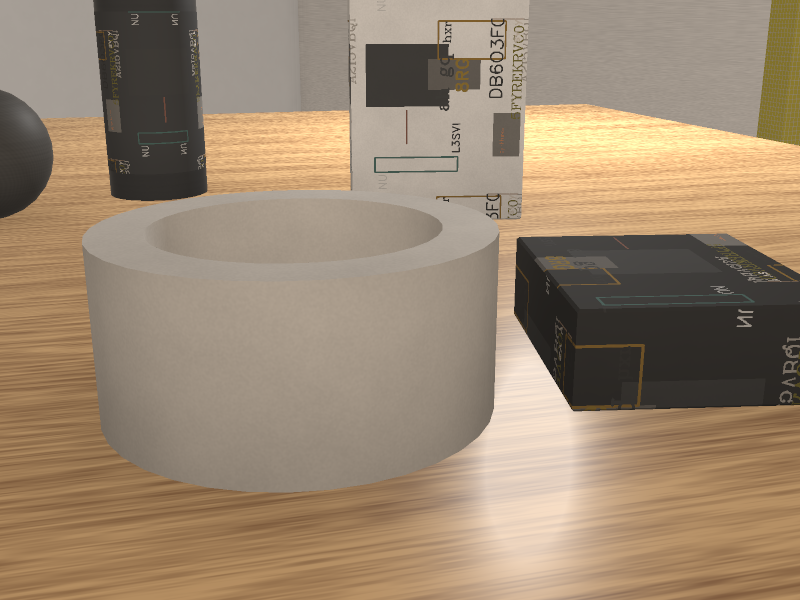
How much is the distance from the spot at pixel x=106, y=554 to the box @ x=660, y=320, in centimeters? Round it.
14 centimeters

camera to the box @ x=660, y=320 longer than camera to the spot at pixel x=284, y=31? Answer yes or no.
no

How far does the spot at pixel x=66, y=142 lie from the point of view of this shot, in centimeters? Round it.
77 centimeters

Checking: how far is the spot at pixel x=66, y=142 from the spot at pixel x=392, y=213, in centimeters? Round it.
58 centimeters

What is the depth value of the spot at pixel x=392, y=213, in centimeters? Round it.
27 centimeters

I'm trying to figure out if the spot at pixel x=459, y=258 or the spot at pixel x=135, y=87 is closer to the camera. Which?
the spot at pixel x=459, y=258

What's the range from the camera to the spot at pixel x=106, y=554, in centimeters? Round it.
18 centimeters

